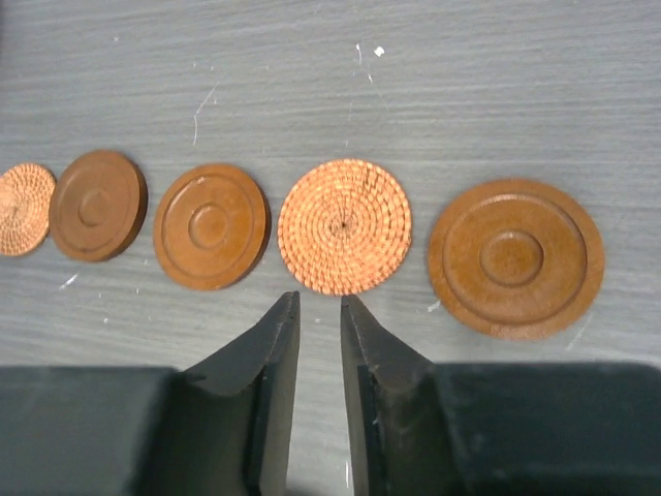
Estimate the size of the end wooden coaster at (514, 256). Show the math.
Physical span ~ 10.7 cm
Opposite edges: (516, 179), (516, 339)
Apparent span = 339 - 179 = 160 px
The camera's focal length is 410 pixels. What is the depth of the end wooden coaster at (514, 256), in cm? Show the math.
Depth = focal length * physical span / apparent span = 410 * 10.7 / 160 = 27.4 cm
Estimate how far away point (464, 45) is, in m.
0.311
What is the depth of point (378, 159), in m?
0.318
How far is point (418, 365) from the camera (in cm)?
8.1
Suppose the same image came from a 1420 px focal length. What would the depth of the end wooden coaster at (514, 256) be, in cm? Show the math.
Depth = focal length * physical span / apparent span = 1420 * 10.7 / 160 = 95.0 cm
